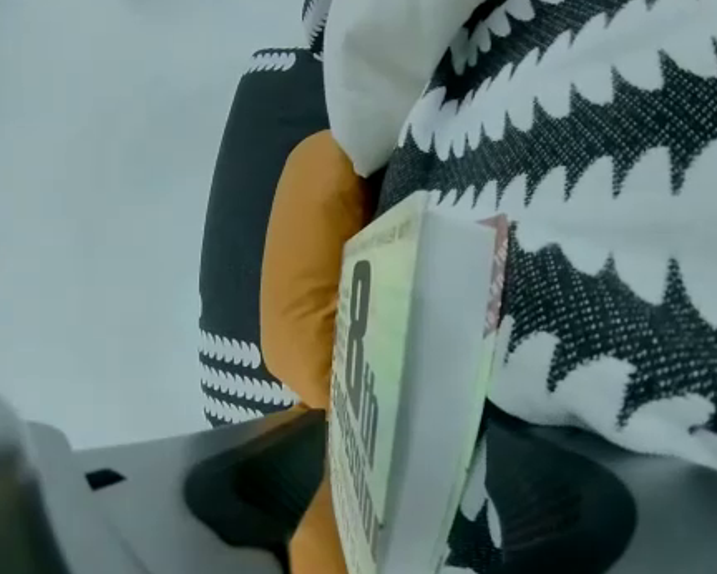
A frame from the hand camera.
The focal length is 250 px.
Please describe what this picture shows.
A gripper with dark fingertips is around a thick paperback book, with black-and-white patterned fabric, an orange cushion-like object and a pale wall behind it.

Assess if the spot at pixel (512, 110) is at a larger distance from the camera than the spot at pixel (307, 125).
No

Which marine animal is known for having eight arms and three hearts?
The octopus

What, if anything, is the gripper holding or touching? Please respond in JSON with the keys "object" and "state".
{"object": "book", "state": "held between the fingers"}

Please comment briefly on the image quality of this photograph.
The image is somewhat soft, with a cool, bluish-green tint.

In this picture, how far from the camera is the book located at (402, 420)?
I'd say 7.3 centimetres.

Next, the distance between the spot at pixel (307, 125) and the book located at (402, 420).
They're about 45.2 centimetres apart.

